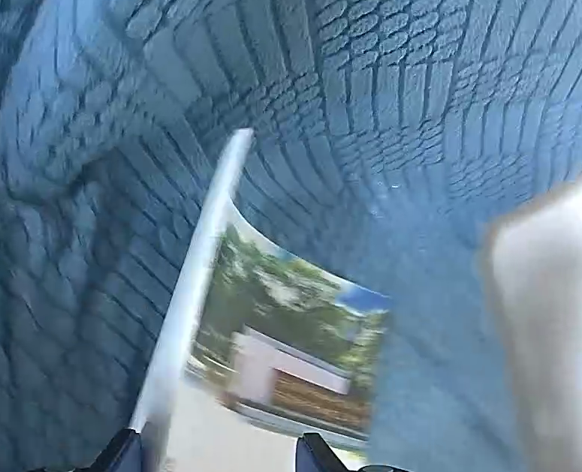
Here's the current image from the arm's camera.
Can you estimate how far the spot at pixel 438,271 is from the booklet at 287,348? (in millimetres) No need to be exact. Spell it out. One hundred fifty-six millimetres.
From the camera, how far is the booklet at 287,348? (in millimetres) No need to be exact. Spell it out. Two hundred sixty-four millimetres.
Estimate the distance between the camera and the spot at pixel 368,81. (in millimetres) No need to be exact. Spell it out. Two hundred thirty-eight millimetres.
Which of the spot at pixel 77,227 and the spot at pixel 143,64 is the camera farther from? The spot at pixel 77,227.
Please compute the straight-line distance between the spot at pixel 28,47 and the spot at pixel 368,81. (in millimetres) No need to be exact. Spell it out. One hundred thirty-eight millimetres.
